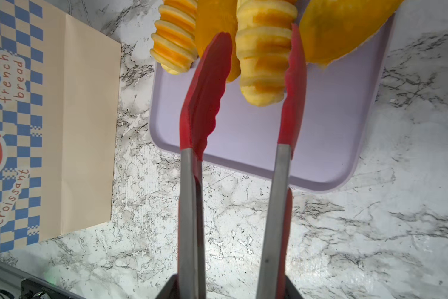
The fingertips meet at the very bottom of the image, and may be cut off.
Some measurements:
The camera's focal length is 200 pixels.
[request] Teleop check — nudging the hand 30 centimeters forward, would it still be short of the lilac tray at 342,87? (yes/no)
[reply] No.
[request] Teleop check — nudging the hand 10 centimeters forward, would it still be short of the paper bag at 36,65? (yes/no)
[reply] Yes.
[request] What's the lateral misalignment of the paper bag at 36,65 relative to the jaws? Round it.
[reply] Left by 23 centimeters.
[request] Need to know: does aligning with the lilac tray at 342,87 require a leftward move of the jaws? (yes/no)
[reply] No.
